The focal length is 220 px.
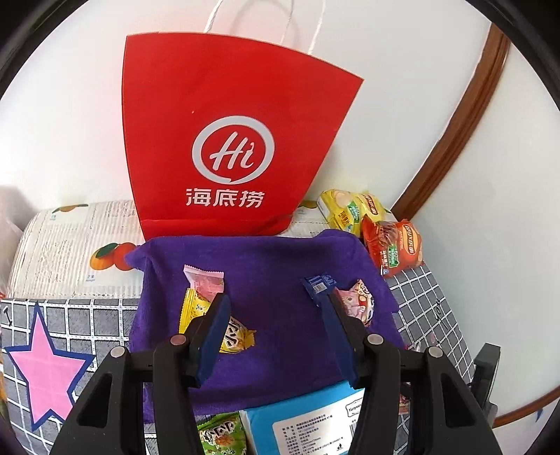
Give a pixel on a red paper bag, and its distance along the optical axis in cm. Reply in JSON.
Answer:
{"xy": [227, 140], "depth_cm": 18.6}

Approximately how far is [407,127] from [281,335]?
0.503m

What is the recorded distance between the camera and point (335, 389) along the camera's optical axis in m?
0.174

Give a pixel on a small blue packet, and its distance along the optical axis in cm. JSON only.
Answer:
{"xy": [316, 284], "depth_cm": 30.3}

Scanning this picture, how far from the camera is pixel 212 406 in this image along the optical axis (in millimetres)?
153

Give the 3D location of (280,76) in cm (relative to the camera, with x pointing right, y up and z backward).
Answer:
(0.4, 14.4, -14.5)

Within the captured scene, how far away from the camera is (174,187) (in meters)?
0.215

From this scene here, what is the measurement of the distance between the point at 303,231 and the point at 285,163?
181 mm

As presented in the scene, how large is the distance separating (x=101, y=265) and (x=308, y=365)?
31.1cm

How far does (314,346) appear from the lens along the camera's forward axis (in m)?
0.254

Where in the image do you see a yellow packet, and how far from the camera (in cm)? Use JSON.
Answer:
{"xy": [196, 308], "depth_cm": 20.2}

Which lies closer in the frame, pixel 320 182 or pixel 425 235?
pixel 320 182

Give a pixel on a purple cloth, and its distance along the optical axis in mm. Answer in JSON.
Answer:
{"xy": [280, 259], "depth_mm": 314}

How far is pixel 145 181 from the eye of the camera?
0.195 meters

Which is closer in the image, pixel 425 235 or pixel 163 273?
pixel 163 273

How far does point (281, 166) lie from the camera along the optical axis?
0.759 ft

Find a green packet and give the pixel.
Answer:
[217, 434]

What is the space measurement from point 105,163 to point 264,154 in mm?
262

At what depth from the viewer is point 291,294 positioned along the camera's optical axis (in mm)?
292

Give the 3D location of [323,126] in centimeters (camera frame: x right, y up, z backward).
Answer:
(5.0, 12.4, -20.1)

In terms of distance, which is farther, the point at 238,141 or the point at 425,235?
the point at 425,235

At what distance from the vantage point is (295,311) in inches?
10.97

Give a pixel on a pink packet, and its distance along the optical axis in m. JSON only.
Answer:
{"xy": [206, 280], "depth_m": 0.253}
